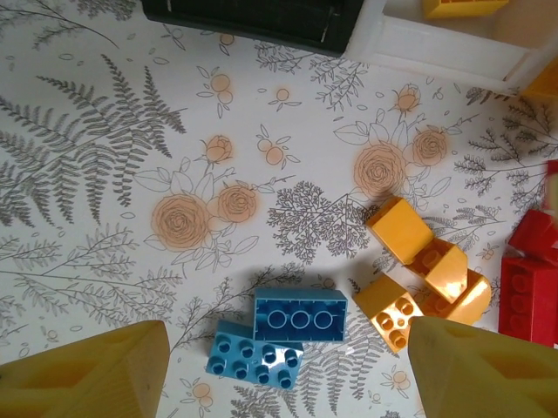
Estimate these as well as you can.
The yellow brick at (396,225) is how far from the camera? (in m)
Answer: About 0.24 m.
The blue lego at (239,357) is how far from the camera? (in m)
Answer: About 0.23 m.
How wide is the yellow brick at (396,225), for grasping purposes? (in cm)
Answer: About 4 cm.
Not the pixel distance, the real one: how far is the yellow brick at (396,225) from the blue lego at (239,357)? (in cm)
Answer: About 14 cm.
